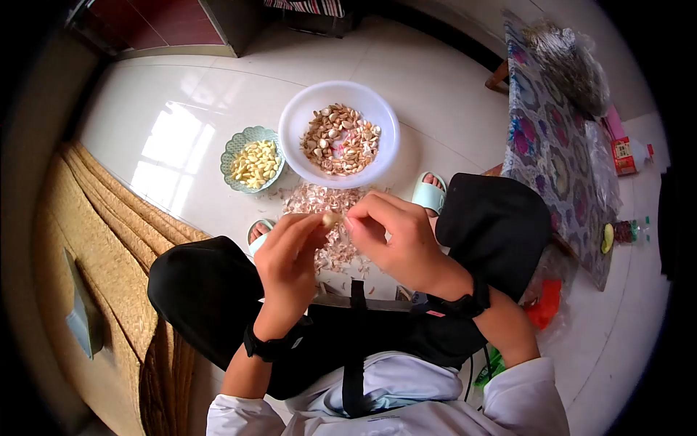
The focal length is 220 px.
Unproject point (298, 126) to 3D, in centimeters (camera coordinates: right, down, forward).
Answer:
(-11.9, -30.6, 64.4)

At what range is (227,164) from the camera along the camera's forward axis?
0.620 metres

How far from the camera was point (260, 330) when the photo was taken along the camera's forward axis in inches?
8.41

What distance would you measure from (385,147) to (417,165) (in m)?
0.128

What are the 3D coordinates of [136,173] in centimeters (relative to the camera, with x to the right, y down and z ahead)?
(-223.3, -56.7, 169.1)

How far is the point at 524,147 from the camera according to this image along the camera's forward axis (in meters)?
0.289

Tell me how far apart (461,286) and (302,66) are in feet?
2.664

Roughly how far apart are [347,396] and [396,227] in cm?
26.9

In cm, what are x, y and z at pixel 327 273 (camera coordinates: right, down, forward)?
(-2.7, 14.9, 66.1)

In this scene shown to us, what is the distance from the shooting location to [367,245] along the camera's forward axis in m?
0.187

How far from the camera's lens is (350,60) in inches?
26.12

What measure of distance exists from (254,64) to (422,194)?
76.8 centimetres

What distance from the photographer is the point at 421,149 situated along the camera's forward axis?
0.662m

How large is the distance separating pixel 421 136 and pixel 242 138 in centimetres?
58.4

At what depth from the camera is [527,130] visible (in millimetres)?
291

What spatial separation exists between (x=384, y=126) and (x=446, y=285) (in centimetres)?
55.6

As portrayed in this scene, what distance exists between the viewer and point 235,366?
0.216 metres

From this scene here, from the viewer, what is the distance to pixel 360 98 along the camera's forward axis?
599 mm
